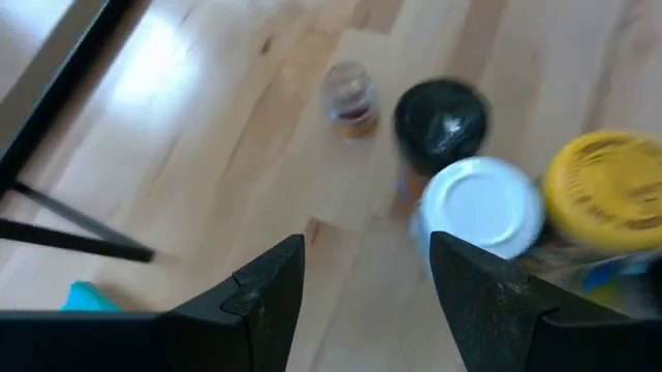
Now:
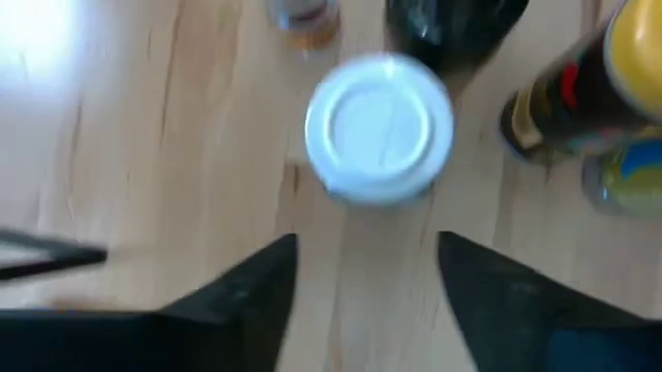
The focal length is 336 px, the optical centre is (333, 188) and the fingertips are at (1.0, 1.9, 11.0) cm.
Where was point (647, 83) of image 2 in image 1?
[562, 219]
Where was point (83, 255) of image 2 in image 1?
[133, 248]
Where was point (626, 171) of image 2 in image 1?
[586, 286]
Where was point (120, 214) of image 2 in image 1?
[173, 228]
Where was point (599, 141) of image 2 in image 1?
[551, 254]
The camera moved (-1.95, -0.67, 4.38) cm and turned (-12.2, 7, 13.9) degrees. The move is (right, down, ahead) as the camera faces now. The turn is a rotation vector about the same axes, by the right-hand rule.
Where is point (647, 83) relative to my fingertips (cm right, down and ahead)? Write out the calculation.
Same point in image 1: (562, 219)
Lens distortion: small
Without the rotation = (562, 219) rotated by (12.2, -7, -13.9) degrees = (502, 100)
Disparity in x = 502 - 647 = -145 px
Pixels from centre = 502 - 333 = 169 px
Depth = (focal length × move right - pixels from centre × move ahead) / disparity = (336 × (-1.95) - 169 × 4.38) / (-145) = (-655.2 - 740.22) / (-145) = -1395.42 / (-145) = 9.6 cm
Right of the camera = (x - centre x) × depth / focal length = (647 - 333) × 9.6 / 336 = 9.0 cm
Down from the camera = (y - centre y) × depth / focal length = (83 - 188) × 9.6 / 336 = -3.0 cm
Offset = (right, down, depth) - fingertips = (9.0, -3.0, 9.6) - (1.0, 1.9, 11.0) = (8.0, -4.9, -1.4) cm
Would closing now pinch that exact spot? no
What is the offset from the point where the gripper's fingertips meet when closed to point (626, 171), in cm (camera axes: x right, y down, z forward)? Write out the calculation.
Same point in image 1: (586, 286)
Lens distortion: small
Without the rotation = (586, 286) rotated by (12.2, -7, -13.9) degrees = (529, 156)
Disparity in x = 529 - 626 = -97 px
Pixels from centre = 529 - 333 = 196 px
Depth = (focal length × move right - pixels from centre × move ahead) / disparity = (336 × (-1.95) - 196 × 4.38) / (-97) = (-655.2 - 858.48) / (-97) = -1513.68 / (-97) = 15.6 cm
Right of the camera ≈ 13.8 cm
Down from the camera ≈ -0.8 cm
Offset = (right, down, depth) - fingertips = (13.8, -0.8, 15.6) - (1.0, 1.9, 11.0) = (12.8, -2.7, 4.6) cm
Would closing now pinch that exact spot? no
